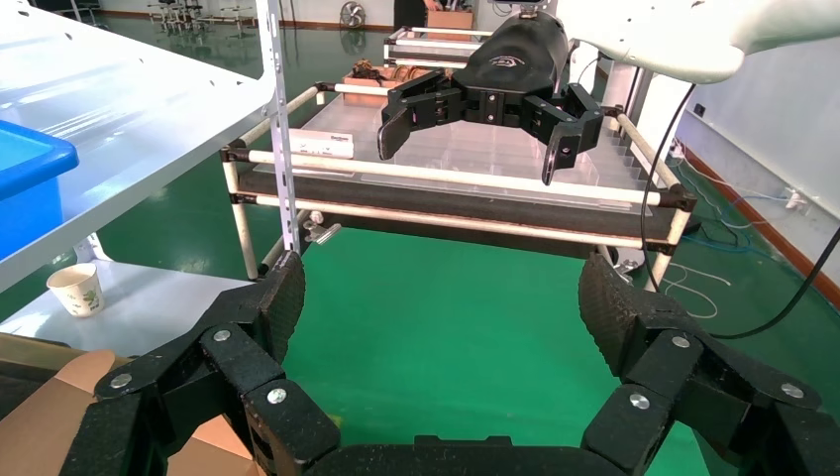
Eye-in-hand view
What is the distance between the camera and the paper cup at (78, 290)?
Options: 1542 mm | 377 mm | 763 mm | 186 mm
763 mm
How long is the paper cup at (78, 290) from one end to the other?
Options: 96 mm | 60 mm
96 mm
